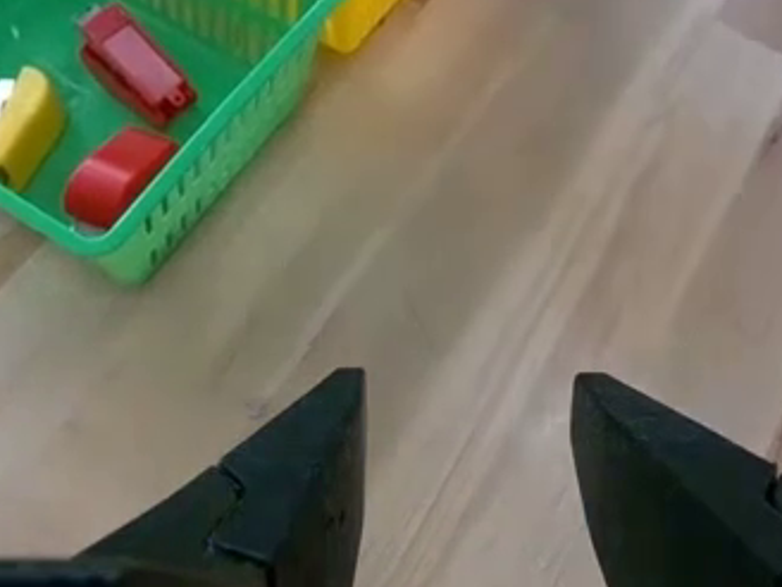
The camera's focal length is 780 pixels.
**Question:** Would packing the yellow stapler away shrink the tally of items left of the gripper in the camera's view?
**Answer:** yes

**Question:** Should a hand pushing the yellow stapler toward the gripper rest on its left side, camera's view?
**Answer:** yes

